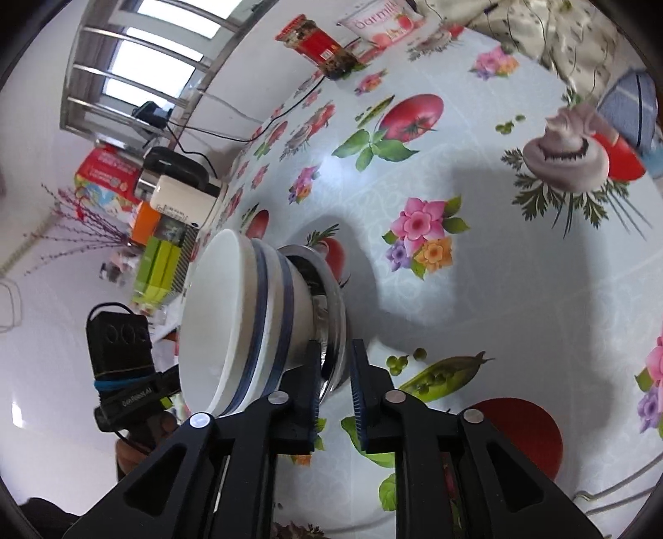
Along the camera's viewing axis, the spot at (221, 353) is 16.1cm out.
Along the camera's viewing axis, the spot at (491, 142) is 12.2cm out.
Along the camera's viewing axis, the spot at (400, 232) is 16.0cm out.
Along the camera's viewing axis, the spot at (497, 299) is 10.4cm out.
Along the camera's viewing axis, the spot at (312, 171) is 27.3cm out.
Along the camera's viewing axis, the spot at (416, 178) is 16.2cm out.
